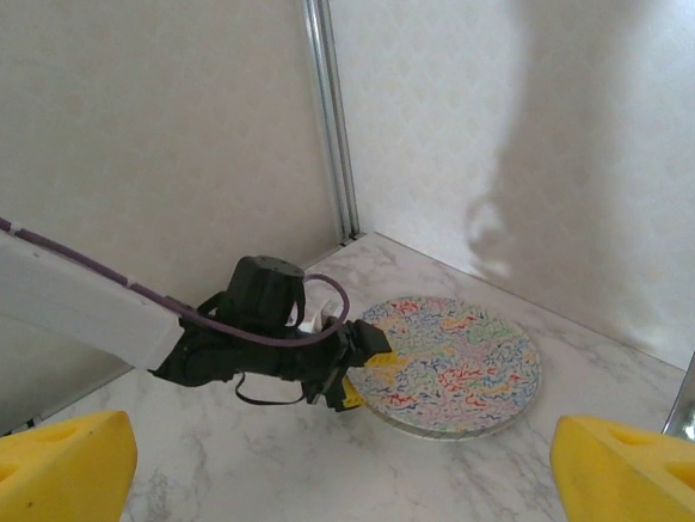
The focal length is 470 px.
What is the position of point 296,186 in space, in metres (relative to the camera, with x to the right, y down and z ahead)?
(-0.098, -0.143, 0.908)

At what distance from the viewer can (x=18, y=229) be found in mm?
350

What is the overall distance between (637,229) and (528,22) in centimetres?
26.9

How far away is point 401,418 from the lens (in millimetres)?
558

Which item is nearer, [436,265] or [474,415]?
[474,415]

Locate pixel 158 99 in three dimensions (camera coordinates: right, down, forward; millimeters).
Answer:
(-277, -236, 677)

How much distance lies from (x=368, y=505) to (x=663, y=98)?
51.1 centimetres

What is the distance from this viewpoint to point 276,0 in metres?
0.749

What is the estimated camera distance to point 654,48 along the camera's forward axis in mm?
447

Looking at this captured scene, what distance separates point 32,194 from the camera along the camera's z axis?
611mm

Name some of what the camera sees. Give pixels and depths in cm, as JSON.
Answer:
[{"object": "plate", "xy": [460, 366], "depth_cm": 62.0}]

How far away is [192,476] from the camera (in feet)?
1.818

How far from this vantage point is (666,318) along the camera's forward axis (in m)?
0.571

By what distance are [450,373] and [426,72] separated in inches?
16.63

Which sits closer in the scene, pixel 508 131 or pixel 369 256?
pixel 508 131

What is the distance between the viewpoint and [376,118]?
0.807 meters

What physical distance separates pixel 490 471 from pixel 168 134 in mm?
630

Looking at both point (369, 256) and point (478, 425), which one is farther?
point (369, 256)
